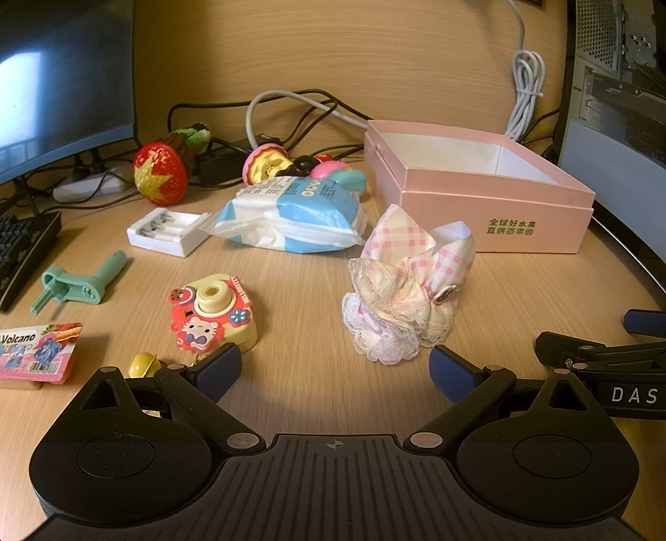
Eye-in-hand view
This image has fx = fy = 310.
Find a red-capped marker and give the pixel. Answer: red-capped marker not found
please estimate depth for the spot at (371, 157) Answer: 31.5 cm
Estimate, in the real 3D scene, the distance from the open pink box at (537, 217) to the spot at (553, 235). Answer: 3.0 cm
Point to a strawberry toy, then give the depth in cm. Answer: (160, 173), 26.2 cm
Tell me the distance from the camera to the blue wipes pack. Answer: 20.4 cm
